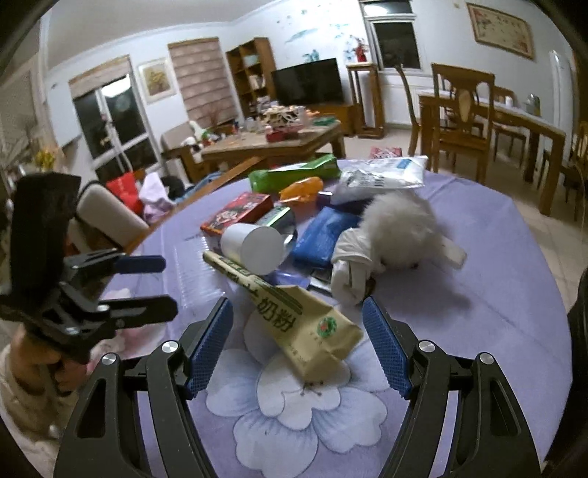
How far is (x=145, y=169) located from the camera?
103.47 inches

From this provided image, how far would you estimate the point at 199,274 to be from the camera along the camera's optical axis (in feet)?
0.82

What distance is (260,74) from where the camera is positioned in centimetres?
305.1

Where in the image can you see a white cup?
[254, 246]

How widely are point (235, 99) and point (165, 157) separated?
5.670ft

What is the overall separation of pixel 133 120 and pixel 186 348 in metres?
3.64

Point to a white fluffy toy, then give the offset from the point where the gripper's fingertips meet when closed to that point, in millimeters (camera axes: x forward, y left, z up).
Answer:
(400,228), offset (40, -83, 51)

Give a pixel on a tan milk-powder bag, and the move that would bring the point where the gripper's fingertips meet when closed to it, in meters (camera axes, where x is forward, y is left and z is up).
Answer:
(294,316), offset (0.022, 0.002, -0.011)

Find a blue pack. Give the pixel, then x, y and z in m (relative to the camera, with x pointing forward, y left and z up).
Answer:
(323,231), at (0.223, -0.027, 0.015)

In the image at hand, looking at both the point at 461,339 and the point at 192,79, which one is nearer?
the point at 461,339

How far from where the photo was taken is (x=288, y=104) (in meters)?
3.16

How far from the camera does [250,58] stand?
2.80m

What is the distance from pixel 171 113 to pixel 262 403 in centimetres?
375.5

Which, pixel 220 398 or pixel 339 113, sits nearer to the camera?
pixel 220 398

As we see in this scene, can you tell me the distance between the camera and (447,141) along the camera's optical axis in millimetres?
1171

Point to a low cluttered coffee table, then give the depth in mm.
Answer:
[272,147], 1635 mm

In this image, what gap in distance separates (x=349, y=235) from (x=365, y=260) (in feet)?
0.08

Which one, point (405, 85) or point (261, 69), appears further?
point (261, 69)

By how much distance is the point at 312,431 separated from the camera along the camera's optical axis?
11.1cm

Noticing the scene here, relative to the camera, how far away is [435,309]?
0.531ft

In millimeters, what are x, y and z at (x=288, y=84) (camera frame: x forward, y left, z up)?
(2906, 120, 2552)

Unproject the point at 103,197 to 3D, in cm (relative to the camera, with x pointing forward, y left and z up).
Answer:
(63.6, 75.0, 19.4)
